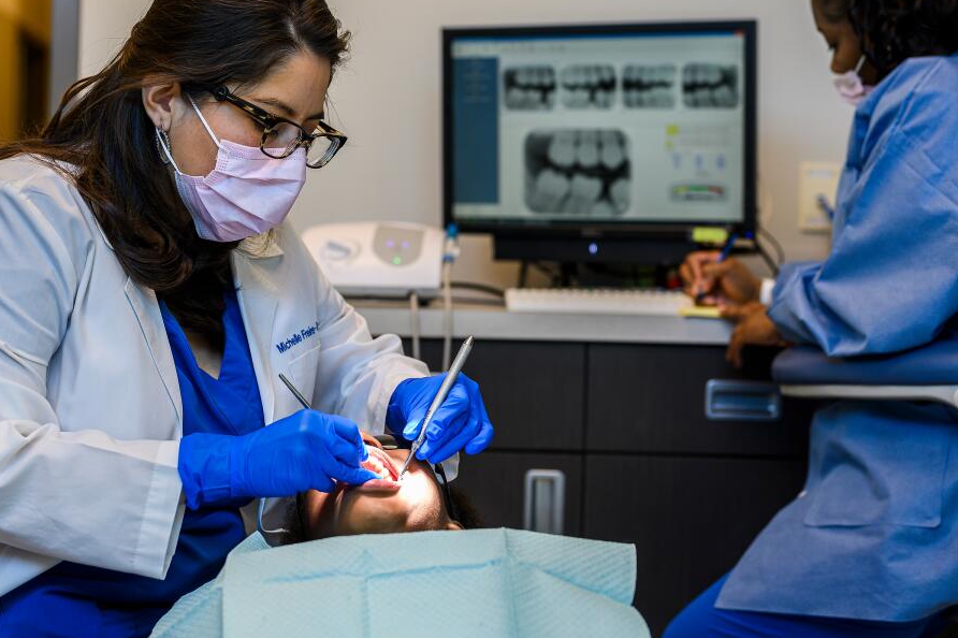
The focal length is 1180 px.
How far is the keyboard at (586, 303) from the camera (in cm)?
202.0
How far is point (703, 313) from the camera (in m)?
1.983
